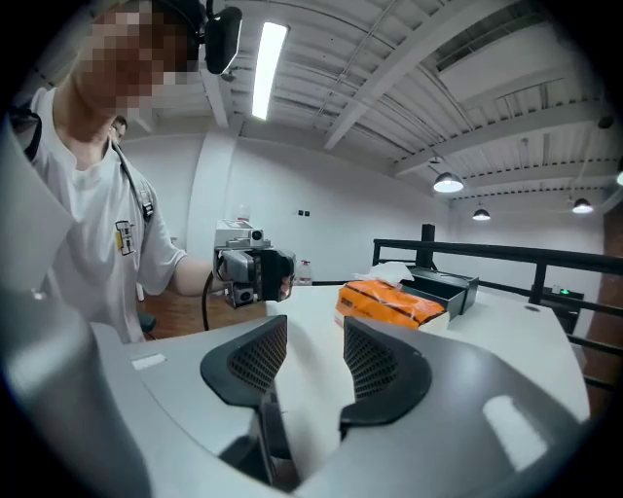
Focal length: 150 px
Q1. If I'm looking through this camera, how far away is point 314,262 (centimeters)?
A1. Estimated at 292.6 cm.

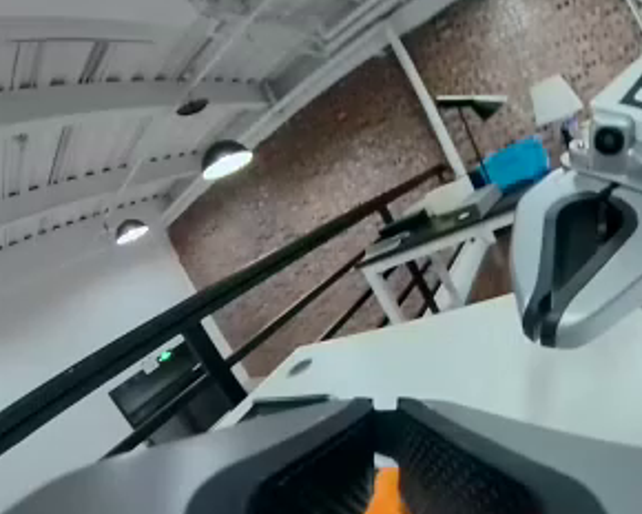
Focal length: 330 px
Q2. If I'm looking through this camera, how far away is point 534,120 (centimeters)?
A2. Estimated at 242.9 cm.

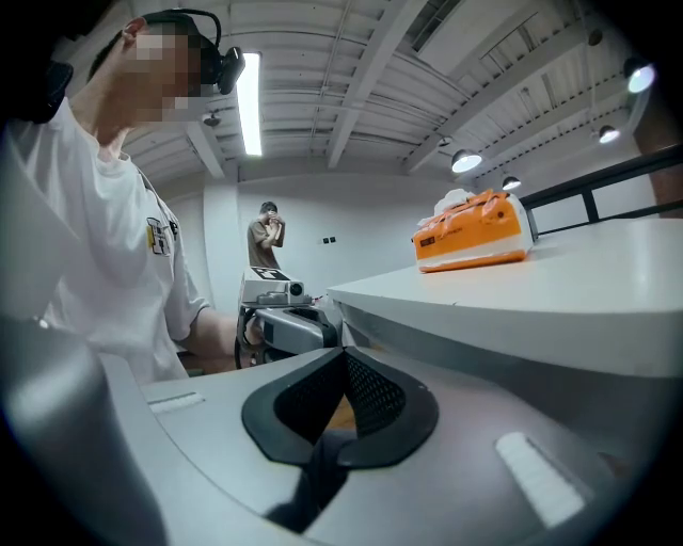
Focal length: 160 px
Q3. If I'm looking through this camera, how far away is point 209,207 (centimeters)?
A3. Estimated at 209.7 cm.

